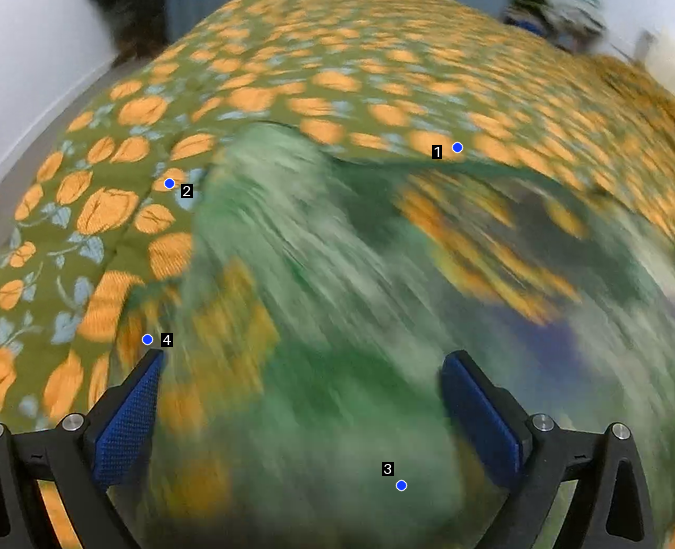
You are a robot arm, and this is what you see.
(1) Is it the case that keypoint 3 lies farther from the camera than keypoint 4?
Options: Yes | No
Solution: No
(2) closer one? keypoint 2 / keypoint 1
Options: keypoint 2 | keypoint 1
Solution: keypoint 2
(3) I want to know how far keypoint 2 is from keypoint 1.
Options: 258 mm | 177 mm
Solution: 258 mm
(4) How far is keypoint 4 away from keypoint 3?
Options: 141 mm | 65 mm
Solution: 141 mm
